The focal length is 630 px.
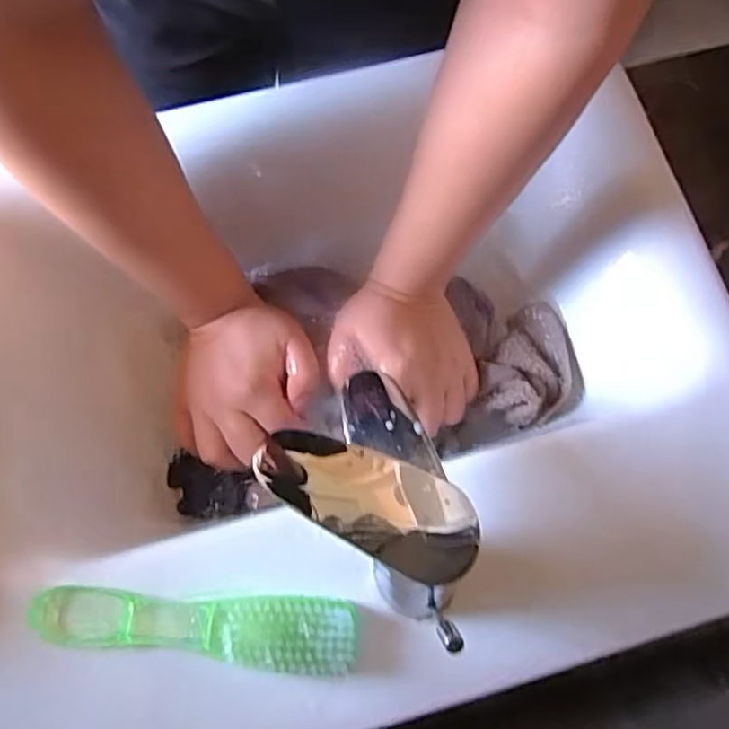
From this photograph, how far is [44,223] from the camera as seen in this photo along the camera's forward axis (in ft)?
1.546

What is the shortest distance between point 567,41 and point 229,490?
0.356 metres

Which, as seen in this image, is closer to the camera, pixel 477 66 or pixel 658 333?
pixel 477 66

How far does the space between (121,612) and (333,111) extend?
1.272 feet

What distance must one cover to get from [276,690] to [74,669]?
0.396 feet

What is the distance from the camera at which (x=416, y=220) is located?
414mm

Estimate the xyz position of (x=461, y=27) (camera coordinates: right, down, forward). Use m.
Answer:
(0.051, -0.180, 0.331)

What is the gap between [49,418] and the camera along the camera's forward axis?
0.449 m

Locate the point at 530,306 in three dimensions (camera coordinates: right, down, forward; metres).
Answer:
(0.137, -0.048, 0.519)

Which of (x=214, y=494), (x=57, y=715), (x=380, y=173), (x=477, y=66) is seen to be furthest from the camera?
(x=380, y=173)

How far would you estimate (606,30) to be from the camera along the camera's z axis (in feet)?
0.945

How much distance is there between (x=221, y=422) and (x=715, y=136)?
1.750 ft

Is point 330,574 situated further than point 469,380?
No

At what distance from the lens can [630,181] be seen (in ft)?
1.566

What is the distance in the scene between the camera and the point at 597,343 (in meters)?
0.487

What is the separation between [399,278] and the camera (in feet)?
1.476

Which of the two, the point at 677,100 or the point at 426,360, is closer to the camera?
the point at 426,360

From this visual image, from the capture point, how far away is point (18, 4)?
28.4 cm

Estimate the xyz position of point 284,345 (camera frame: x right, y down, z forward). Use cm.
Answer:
(-5.7, -1.4, 44.3)

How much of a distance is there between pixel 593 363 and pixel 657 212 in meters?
0.121

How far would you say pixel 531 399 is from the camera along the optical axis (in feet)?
1.555

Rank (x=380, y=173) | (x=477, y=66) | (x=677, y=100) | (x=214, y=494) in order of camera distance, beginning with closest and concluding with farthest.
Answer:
1. (x=477, y=66)
2. (x=214, y=494)
3. (x=380, y=173)
4. (x=677, y=100)

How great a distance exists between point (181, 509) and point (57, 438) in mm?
103
